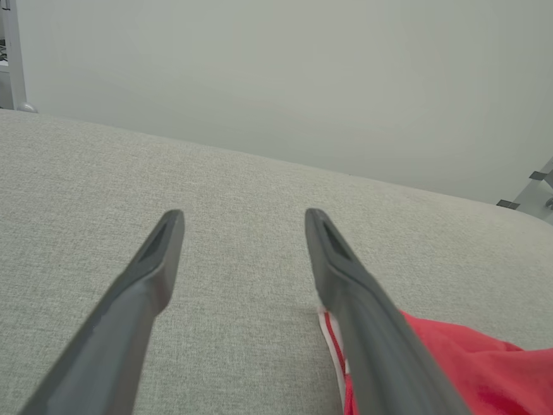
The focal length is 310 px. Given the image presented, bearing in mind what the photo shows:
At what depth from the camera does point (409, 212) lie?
438mm

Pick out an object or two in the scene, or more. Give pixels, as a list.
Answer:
- garment [491,379]

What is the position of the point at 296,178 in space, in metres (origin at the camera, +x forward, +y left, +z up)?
(0.420, -0.026, 0.040)

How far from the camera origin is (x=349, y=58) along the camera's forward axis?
0.599 metres

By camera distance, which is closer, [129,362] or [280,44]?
[129,362]

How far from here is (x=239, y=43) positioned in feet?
1.843

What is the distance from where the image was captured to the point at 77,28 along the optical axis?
51.4 centimetres

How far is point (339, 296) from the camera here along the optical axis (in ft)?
0.268

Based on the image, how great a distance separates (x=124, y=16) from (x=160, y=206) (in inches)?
17.64

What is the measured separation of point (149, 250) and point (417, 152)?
75.6cm

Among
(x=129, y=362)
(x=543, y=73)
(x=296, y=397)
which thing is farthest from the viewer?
(x=543, y=73)

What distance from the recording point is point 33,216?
0.730 ft

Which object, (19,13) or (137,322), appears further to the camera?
(19,13)

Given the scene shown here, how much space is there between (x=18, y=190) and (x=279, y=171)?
0.297 meters

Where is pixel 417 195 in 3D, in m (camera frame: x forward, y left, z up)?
(0.513, -0.217, 0.019)

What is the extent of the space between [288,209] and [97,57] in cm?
50.9

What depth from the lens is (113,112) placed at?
61.5cm

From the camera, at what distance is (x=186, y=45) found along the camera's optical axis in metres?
0.554
